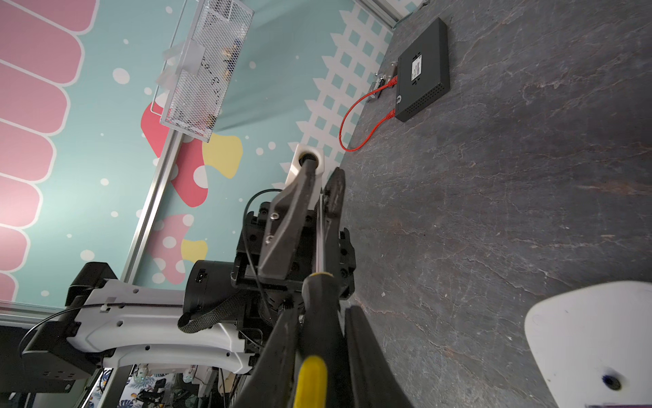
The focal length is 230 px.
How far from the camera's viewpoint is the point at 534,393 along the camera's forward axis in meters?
0.193

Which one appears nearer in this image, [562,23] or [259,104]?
[562,23]

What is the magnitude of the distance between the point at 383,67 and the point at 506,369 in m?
0.623

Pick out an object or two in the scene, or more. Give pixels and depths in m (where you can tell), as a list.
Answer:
- shaft (320, 225)
- black-and-yellow screwdriver (317, 335): 0.069 m

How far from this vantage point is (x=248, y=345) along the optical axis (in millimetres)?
264

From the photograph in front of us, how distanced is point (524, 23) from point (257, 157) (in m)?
0.571

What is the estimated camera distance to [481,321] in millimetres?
242

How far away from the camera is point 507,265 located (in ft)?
0.781

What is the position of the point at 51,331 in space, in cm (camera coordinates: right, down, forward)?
(-26.2, 12.1, 22.1)

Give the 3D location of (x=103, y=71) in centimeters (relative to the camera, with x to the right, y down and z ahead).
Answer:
(-47.3, -25.4, 49.3)

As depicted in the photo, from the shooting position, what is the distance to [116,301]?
10.05 inches

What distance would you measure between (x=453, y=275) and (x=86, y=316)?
0.413 m

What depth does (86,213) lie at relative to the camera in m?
0.534

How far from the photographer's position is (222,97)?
460 mm

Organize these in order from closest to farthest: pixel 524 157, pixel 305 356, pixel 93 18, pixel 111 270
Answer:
1. pixel 305 356
2. pixel 524 157
3. pixel 111 270
4. pixel 93 18

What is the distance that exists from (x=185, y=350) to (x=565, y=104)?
1.729 feet

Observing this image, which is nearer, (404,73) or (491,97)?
(491,97)

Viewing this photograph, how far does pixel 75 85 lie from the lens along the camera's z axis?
0.484 metres
